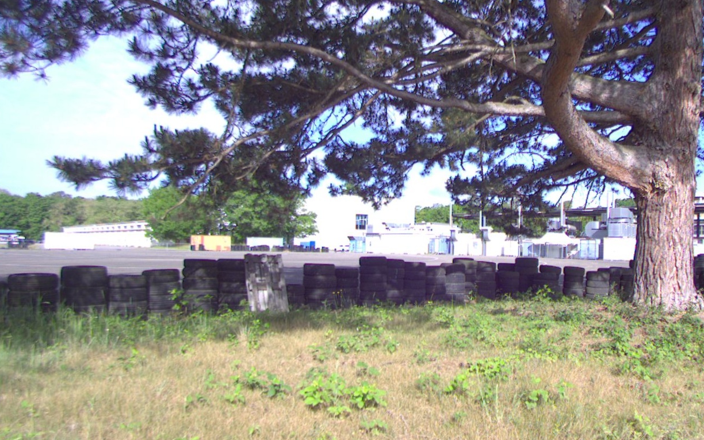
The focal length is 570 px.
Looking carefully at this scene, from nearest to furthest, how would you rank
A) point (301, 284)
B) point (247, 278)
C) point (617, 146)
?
point (617, 146) < point (247, 278) < point (301, 284)

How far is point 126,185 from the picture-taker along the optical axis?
820 cm

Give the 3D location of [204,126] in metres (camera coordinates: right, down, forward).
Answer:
(-2.26, -1.38, 9.22)

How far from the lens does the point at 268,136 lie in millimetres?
8746

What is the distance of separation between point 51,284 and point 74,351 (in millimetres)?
2719

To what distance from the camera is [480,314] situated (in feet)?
30.5

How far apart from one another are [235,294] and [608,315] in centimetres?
656

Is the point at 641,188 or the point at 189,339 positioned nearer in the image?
the point at 189,339

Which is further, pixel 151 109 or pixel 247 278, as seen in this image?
pixel 247 278

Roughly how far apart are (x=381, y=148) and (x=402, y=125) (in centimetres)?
109

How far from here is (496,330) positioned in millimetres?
7599

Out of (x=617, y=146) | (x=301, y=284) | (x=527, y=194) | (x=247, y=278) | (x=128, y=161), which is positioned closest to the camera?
(x=128, y=161)

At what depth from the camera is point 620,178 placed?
906 cm

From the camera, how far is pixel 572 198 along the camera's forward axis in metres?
13.0

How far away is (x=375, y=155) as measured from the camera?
1186 centimetres

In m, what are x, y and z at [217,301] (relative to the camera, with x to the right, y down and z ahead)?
(-2.41, 1.43, 10.56)

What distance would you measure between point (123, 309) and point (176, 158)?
2795mm

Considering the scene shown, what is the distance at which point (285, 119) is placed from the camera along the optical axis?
805 cm

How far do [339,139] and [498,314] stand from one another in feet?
15.3

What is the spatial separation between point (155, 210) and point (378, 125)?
7.52 metres

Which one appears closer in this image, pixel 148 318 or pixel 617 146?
pixel 148 318

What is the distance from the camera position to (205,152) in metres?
8.02

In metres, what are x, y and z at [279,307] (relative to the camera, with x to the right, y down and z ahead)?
(-1.36, 1.60, 10.96)
